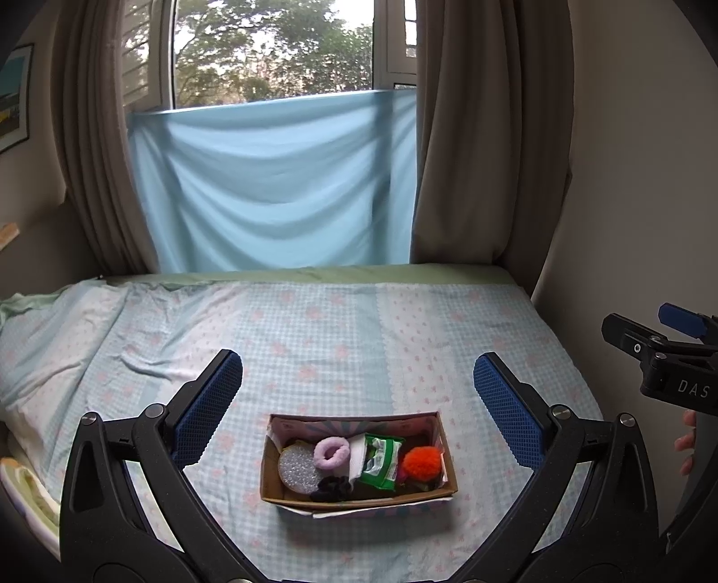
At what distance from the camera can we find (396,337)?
0.733 meters

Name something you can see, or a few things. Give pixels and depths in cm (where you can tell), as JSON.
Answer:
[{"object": "brown cardboard box", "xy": [359, 498]}, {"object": "lilac scrunchie", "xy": [332, 453], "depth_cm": 42.2}, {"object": "silver glittery disc", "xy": [297, 464], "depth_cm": 41.3}, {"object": "bed", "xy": [341, 323], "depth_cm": 77.8}, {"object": "black scrunchie", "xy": [332, 489], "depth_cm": 36.6}, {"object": "orange pom-pom", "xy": [421, 463], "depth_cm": 39.5}]

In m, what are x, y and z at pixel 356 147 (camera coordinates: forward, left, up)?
(0.976, 0.012, 0.485)

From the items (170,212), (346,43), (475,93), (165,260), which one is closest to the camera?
(475,93)

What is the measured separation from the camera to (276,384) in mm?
609

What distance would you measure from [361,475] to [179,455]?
42.6 cm

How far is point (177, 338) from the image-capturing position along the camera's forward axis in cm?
70.0

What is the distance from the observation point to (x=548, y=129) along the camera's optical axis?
69.6cm

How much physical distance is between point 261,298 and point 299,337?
21.6 cm

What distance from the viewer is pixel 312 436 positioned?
1.567 ft

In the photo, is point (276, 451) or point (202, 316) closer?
point (276, 451)

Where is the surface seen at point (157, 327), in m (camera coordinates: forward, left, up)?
(0.727, 0.670, -0.174)

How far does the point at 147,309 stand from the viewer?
2.585 feet

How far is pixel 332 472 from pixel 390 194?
0.989 meters

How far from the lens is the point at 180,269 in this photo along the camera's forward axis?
1229 millimetres

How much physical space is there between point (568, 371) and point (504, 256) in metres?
0.559

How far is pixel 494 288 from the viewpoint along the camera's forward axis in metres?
0.887

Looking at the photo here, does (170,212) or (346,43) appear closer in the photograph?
(346,43)
